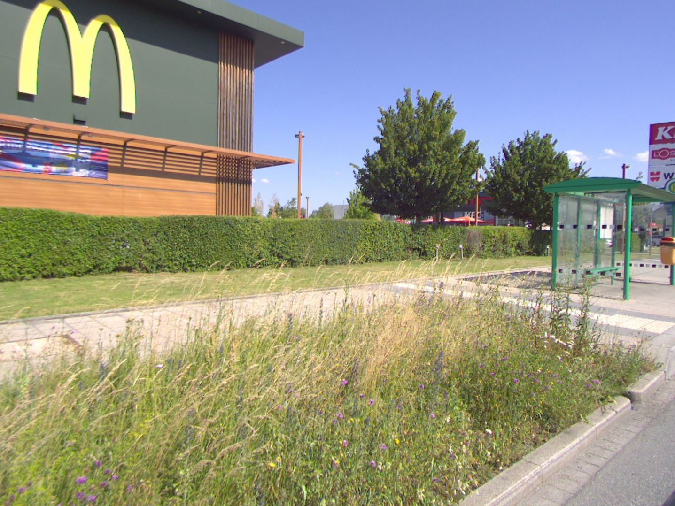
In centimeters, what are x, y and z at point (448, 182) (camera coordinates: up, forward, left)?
(242, 1672, -398)

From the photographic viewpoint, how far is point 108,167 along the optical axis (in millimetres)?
15744

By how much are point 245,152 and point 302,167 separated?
4868 mm

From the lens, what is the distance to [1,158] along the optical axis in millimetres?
13611

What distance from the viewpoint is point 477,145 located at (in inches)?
701

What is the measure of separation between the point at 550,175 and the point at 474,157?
26.9 ft

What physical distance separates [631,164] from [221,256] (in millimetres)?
30469

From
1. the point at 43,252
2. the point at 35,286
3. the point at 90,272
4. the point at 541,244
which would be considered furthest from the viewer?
the point at 541,244

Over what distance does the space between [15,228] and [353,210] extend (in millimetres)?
35144

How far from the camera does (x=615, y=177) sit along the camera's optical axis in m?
10.0

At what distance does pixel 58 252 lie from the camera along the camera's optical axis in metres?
9.61

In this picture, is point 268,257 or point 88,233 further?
point 268,257

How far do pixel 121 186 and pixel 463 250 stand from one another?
13.0 metres

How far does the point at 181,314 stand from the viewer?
6716 millimetres

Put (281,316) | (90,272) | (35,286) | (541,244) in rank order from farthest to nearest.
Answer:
(541,244) → (90,272) → (35,286) → (281,316)

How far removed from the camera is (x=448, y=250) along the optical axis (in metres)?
19.1

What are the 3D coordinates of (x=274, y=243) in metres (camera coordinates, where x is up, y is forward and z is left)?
(0.27, 13.13, 1.80)

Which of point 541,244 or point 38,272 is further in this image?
point 541,244

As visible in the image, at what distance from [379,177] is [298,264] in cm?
558

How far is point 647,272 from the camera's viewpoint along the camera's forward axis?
15.9 meters

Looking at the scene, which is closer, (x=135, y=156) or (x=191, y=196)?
(x=135, y=156)

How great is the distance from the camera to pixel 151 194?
16779mm

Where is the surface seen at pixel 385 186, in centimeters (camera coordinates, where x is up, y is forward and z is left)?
(240, 1741, -178)
